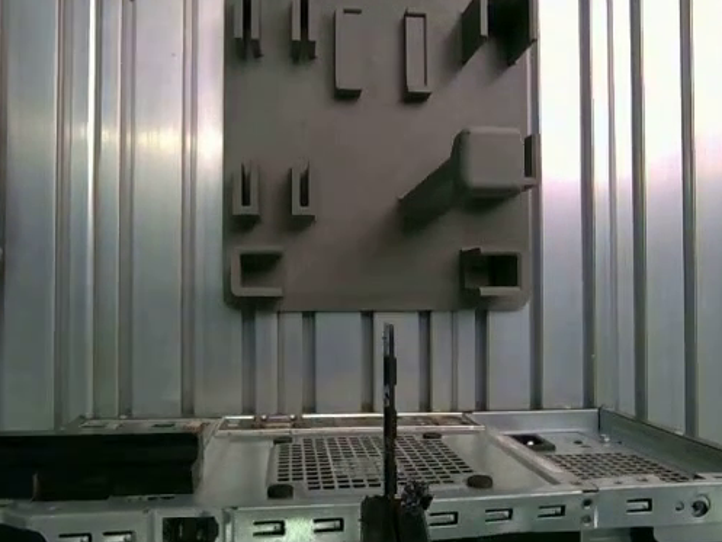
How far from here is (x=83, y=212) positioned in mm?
368

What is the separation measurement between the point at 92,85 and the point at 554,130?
0.315 m

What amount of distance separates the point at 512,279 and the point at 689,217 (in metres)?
0.161

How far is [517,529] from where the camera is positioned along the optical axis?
0.727 ft

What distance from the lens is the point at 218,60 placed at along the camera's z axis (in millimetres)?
384

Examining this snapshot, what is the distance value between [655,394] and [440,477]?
0.796 feet

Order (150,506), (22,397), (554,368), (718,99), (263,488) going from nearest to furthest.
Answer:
(150,506) → (263,488) → (22,397) → (554,368) → (718,99)

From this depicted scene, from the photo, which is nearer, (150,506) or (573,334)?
(150,506)

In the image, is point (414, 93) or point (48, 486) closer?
point (48, 486)

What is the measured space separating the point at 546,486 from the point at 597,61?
31.9 centimetres

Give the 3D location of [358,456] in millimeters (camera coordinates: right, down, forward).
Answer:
(-1, 92, 281)

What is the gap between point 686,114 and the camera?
0.425m

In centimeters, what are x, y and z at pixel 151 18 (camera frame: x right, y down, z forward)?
(-13.8, -16.6, 38.1)

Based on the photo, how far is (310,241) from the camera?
38.1cm

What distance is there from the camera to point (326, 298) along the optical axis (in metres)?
0.381

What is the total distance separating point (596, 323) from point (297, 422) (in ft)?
0.727

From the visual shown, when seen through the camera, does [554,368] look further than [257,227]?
Yes

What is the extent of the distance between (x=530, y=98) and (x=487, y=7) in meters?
0.075

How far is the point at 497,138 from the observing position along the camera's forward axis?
25.5 centimetres

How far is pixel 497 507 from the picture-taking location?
0.220 m

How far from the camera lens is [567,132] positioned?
0.413 m

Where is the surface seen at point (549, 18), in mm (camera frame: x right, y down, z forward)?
(136, -181, 416)

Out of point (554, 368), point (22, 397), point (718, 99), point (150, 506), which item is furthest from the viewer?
point (718, 99)
